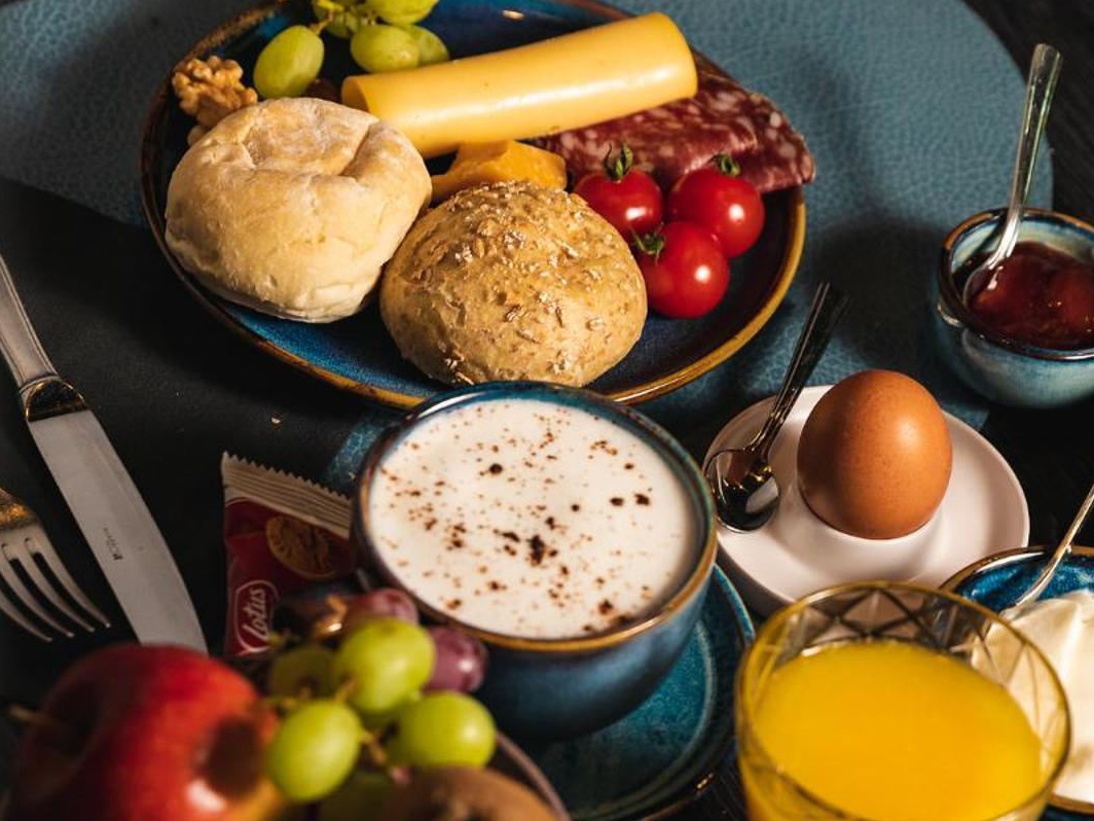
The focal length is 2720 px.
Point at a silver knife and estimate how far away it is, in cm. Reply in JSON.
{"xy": [69, 433], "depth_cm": 80.1}
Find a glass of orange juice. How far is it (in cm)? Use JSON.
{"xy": [885, 781], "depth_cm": 70.1}
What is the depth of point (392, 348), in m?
0.859
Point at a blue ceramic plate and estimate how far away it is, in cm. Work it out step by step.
Position in the image: (361, 336)
Opposite edges: (145, 120), (774, 299)
Span in the image = sqrt((774 - 145)^2 + (299 - 120)^2) = 654 px
True span: about 21.6 cm
Distance from the camera = focal length * true span / span in the image = 2720 * 21.6 / 654 = 89.8 cm
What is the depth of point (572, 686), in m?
0.706
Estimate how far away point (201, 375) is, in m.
0.843
